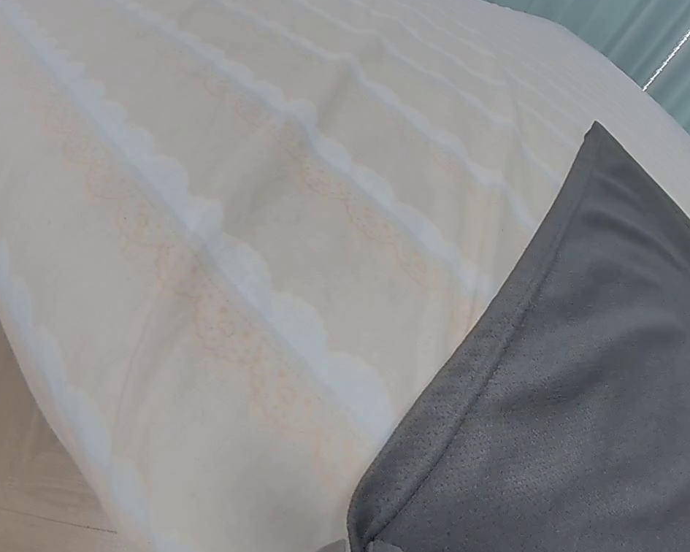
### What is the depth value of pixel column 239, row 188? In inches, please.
6.0in.

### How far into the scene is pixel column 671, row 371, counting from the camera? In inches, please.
6.8in.

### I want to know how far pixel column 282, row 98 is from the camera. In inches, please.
7.9in.

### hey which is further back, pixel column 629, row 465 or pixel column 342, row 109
Pixel column 342, row 109.

